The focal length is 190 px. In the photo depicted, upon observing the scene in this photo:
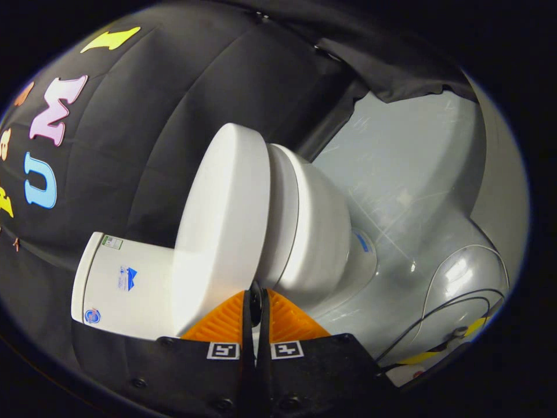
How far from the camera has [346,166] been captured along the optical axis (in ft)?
2.107

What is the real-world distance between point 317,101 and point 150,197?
778mm

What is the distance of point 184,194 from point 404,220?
0.750m

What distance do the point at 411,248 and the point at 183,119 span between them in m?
0.789

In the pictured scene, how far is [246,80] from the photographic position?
0.486 meters

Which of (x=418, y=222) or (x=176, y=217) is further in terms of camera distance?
(x=176, y=217)

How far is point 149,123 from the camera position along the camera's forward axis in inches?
18.04

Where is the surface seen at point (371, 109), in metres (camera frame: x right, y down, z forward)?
(0.396, -0.467, 0.610)

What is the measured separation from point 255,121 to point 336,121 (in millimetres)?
339

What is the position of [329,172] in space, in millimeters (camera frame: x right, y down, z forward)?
(197, -158, 694)

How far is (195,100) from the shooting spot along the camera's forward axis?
18.60 inches

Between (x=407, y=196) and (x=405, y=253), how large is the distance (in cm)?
17.8

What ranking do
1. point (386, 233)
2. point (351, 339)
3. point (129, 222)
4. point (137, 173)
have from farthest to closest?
point (129, 222) > point (137, 173) > point (386, 233) > point (351, 339)

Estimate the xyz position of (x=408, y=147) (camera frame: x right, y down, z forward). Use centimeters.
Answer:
(42.7, -22.8, 47.7)

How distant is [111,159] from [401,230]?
3.150 ft

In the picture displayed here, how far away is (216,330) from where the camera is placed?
3.14 inches

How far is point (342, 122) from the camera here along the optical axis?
0.694 metres

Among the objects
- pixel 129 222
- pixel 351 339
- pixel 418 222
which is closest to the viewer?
pixel 351 339

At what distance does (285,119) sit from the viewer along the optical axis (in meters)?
0.626

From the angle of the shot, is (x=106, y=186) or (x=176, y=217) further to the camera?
(x=176, y=217)

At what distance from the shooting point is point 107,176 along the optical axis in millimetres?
489

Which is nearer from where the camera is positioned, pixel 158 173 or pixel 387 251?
pixel 387 251

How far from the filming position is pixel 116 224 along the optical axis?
622 millimetres
